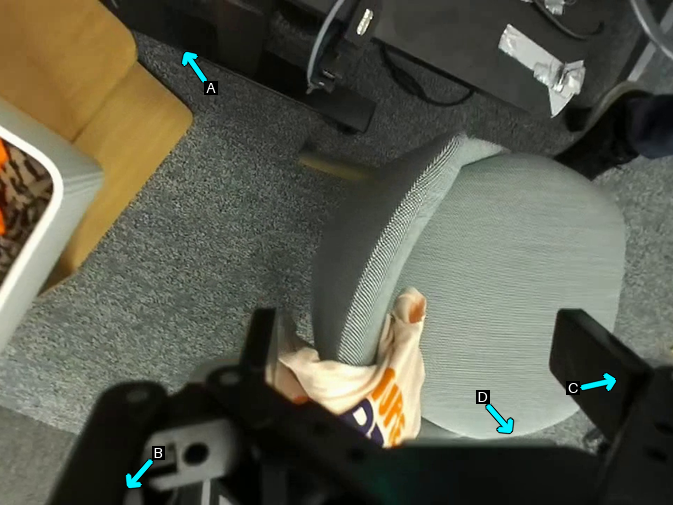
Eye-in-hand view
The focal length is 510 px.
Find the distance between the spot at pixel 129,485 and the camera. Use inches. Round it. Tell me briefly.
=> Maybe 3 inches.
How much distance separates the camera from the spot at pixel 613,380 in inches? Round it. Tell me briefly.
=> That's 5 inches.
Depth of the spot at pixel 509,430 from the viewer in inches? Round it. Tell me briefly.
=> It's roughly 33 inches from the lens.
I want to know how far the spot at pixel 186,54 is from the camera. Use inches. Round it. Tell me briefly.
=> 43 inches.
